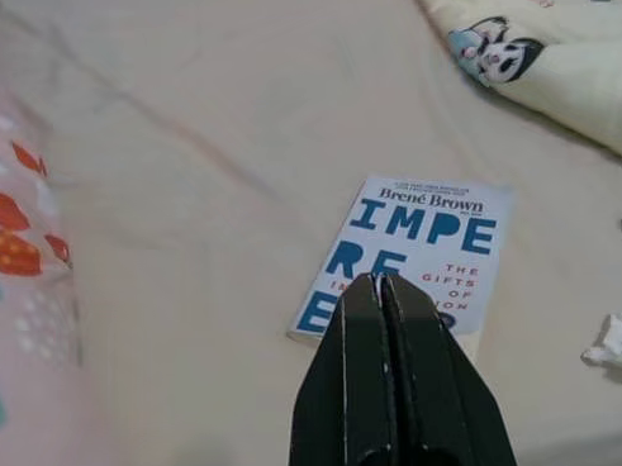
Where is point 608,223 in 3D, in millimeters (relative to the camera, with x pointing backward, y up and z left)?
(-527, 10, -316)

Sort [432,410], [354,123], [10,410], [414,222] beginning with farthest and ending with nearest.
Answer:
[354,123] > [414,222] > [10,410] > [432,410]

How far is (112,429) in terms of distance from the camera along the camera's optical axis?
14.58 inches

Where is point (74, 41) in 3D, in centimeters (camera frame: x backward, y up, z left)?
(-65.5, 24.3, 29.9)

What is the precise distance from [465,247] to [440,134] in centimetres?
19.3

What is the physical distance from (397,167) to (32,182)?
34.5cm

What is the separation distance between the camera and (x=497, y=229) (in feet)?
1.508

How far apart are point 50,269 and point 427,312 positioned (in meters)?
0.325

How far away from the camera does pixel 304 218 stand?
50.0cm

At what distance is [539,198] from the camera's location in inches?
21.38

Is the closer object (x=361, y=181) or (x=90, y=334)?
(x=90, y=334)

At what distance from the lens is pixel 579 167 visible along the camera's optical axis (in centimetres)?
58.0

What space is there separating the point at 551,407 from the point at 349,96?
0.409 metres

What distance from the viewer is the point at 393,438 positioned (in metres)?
0.068

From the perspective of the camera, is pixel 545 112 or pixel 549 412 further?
pixel 545 112

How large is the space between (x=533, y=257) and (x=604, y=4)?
0.528 meters

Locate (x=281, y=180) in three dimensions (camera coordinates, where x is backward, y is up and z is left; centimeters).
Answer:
(-52.9, 5.4, 3.0)

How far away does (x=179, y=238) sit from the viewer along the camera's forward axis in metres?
0.474

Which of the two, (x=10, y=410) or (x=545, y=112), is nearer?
(x=10, y=410)

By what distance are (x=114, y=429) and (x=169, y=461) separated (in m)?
0.045

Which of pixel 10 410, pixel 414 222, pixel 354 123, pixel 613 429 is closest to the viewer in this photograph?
pixel 10 410

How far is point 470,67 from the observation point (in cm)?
66.0

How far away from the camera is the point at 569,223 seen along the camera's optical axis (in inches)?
20.58
